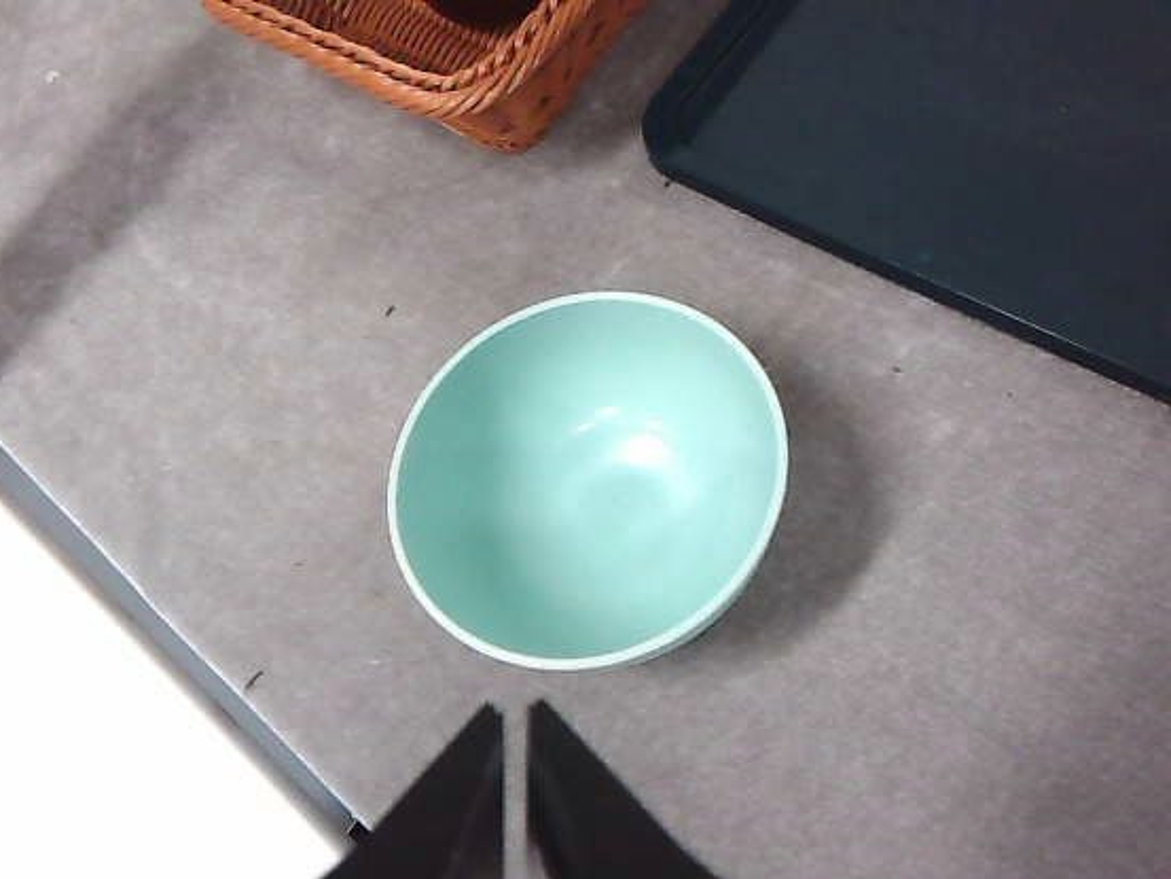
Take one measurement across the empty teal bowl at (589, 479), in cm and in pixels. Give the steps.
Actual span ≈ 12.3 cm
Opposite edges: (390, 481), (786, 481)
Span in pixels = 786 - 390 = 396 px
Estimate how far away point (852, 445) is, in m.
0.312
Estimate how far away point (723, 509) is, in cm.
30.9
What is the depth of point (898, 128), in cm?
34.5
